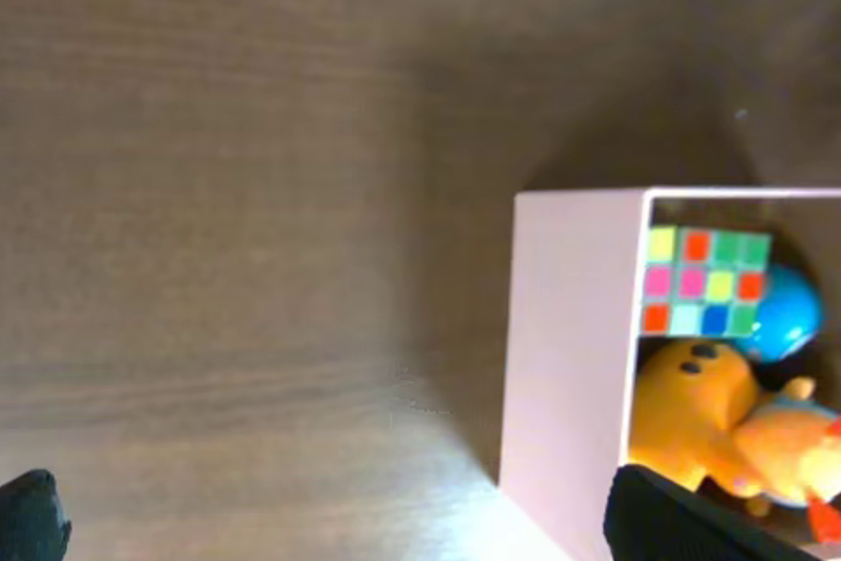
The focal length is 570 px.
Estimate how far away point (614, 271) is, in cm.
24.6
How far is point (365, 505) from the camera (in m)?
0.34
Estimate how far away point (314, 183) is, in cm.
30.6
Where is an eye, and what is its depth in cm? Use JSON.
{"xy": [704, 350], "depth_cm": 32.0}
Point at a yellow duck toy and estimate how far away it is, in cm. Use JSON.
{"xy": [723, 429], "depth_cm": 30.3}
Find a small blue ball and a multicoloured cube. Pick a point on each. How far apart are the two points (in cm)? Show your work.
Small blue ball: at (790, 312), depth ≈ 31.5 cm
Multicoloured cube: at (704, 262), depth ≈ 29.9 cm
Gap in the image plane ≈ 6.5 cm
Depth gap = 31.5 - 29.9 = 1.6 cm
Distance = √(gap in the image plane² + depth gap²) = √(6.5² + 1.6²) = 6.7 cm
